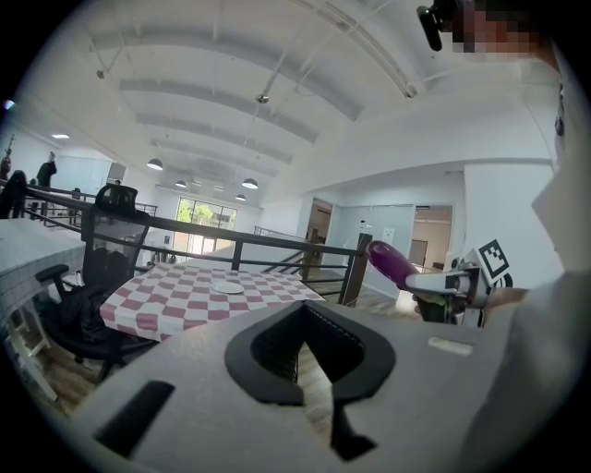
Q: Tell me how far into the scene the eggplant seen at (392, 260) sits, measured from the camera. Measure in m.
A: I'd estimate 0.195 m.
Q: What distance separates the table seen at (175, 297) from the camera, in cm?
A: Depth: 46.0 cm.
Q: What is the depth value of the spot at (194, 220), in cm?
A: About 530.8 cm from the camera.
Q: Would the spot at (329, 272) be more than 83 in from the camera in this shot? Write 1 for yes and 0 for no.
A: 1
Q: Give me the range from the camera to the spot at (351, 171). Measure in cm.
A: It's 226.3 cm away.
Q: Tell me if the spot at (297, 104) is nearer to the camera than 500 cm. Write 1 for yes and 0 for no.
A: 1
